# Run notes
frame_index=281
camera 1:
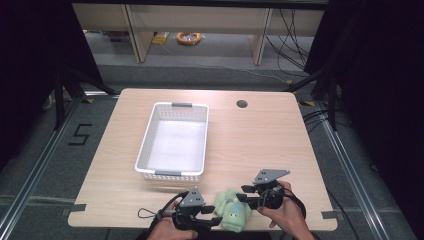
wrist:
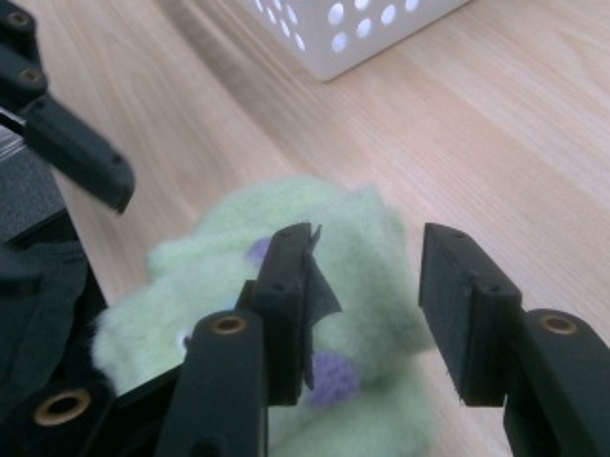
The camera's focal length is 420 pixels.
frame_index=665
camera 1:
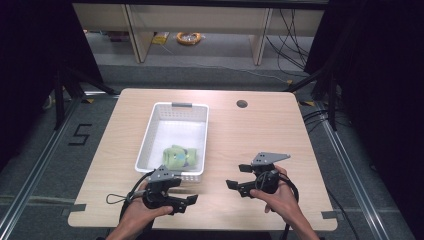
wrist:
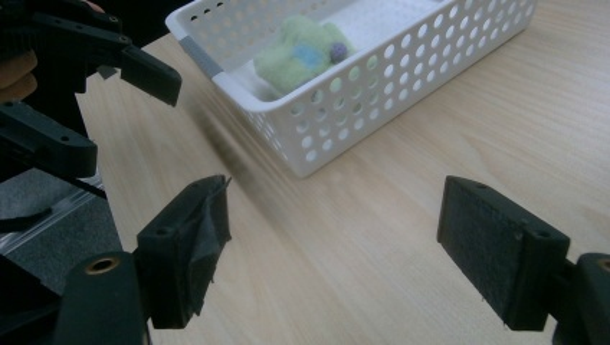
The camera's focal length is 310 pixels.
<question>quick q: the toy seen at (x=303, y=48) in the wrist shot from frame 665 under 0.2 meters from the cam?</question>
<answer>no</answer>
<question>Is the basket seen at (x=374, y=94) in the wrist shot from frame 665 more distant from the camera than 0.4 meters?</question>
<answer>no</answer>
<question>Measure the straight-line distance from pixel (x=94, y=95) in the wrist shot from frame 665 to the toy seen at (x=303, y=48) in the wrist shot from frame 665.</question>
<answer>It's about 0.315 meters.</answer>
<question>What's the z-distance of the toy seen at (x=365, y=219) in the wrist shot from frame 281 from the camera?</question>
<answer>0.115 meters from the camera.</answer>
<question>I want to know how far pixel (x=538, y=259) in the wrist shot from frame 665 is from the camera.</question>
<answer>It's roughly 0.065 meters from the lens.</answer>
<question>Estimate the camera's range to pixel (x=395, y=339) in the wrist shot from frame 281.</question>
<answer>Pixel (x=395, y=339) in the wrist shot from frame 281 sits about 0.104 meters away.</answer>
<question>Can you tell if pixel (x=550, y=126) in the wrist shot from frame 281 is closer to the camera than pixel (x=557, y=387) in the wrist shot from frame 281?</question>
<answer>no</answer>
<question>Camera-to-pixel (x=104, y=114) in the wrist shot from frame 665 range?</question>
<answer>That's 0.377 meters.</answer>
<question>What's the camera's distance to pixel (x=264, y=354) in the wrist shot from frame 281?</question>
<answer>The depth is 0.064 meters.</answer>
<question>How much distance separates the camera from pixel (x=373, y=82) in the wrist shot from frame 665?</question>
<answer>0.218 meters or so.</answer>
